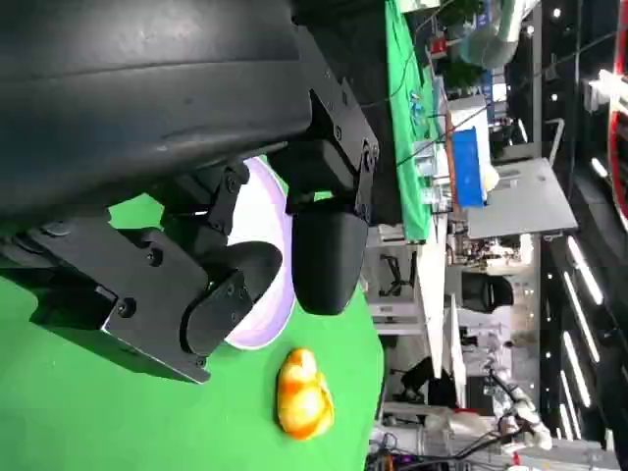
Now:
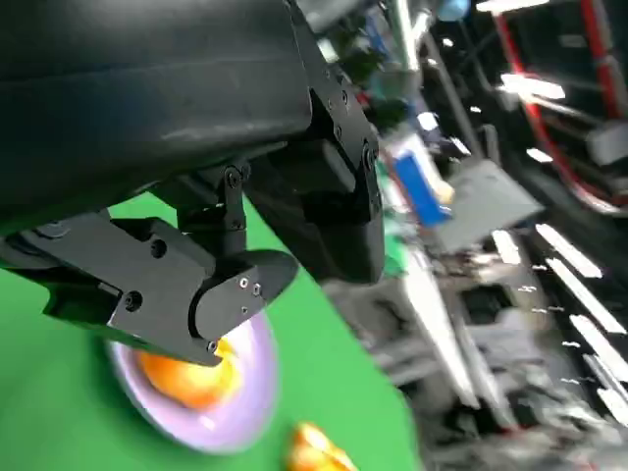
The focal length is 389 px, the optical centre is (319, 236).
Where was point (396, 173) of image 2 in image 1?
[451, 143]
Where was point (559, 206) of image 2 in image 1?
[597, 225]
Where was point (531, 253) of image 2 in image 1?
[544, 258]
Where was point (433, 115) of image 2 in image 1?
[506, 88]
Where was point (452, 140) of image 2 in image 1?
[518, 124]
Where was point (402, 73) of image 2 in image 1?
[496, 40]
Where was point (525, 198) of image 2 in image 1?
[566, 208]
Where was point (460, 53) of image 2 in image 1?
[565, 31]
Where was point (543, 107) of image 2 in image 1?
[624, 117]
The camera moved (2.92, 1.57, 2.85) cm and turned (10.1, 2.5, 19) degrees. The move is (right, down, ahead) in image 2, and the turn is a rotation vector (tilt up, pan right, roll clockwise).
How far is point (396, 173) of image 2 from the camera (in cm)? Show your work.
In image 1: (451, 143)
Lens distortion: small
Without the rotation = (451, 143) rotated by (-10.1, -2.5, -19) degrees = (404, 180)
Disparity in x = 404 − 396 = 8 px, too small to triangulate
Estimated depth ≈ 106.9 cm
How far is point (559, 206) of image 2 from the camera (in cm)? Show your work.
In image 1: (597, 225)
Lens distortion: small
Without the rotation = (597, 225) rotated by (-10.1, -2.5, -19) degrees = (563, 208)
Disparity in x = 563 − 559 = 4 px, too small to triangulate
Estimated depth ≈ 444.3 cm
